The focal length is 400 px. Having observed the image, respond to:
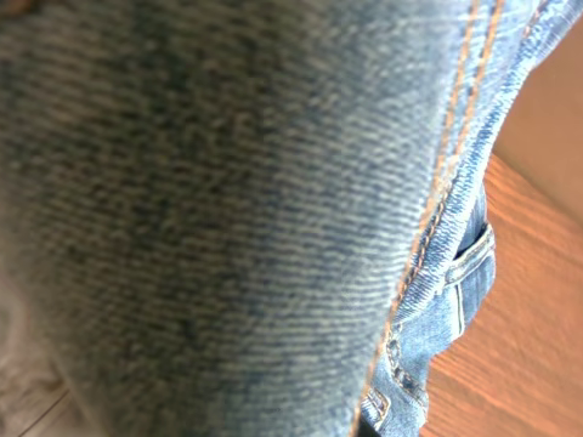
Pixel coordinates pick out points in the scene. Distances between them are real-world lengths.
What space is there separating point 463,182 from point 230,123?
0.254 feet

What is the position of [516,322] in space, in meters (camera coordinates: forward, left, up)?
(0.284, -0.156, -0.072)

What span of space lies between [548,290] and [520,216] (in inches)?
2.31

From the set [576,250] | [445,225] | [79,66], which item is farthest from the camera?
[576,250]

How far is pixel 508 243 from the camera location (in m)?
0.296

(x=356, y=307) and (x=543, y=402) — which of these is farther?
(x=543, y=402)

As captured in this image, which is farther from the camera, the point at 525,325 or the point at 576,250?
the point at 576,250

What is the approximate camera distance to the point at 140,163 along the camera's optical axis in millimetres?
54

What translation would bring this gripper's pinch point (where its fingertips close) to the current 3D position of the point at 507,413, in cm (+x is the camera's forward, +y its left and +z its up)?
(16.9, -14.7, -9.3)

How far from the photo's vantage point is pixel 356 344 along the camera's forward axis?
0.067m

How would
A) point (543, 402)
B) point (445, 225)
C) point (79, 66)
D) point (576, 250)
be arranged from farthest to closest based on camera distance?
point (576, 250), point (543, 402), point (445, 225), point (79, 66)

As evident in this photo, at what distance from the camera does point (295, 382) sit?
62mm

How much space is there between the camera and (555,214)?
12.89 inches

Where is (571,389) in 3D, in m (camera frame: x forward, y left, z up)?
(0.296, -0.201, -0.123)

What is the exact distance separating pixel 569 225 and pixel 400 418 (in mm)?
282

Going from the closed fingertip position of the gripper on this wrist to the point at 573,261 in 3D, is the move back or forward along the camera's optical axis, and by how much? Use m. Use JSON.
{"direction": "forward", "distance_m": 0.232}

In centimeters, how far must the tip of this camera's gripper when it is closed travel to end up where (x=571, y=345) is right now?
30.7

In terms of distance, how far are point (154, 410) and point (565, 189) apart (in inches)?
13.44

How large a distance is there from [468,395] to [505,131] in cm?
17.9

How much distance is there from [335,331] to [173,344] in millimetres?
26

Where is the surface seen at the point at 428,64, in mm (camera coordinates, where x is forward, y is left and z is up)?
(62, -21, 24)

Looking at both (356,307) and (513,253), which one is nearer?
(356,307)

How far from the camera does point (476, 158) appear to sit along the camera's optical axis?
10.9 cm

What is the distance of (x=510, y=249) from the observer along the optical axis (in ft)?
0.971

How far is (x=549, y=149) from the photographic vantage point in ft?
0.930

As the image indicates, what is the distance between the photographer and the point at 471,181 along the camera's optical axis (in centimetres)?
11.1

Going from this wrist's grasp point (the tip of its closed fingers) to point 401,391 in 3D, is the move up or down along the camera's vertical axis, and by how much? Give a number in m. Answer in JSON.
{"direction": "down", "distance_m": 0.022}
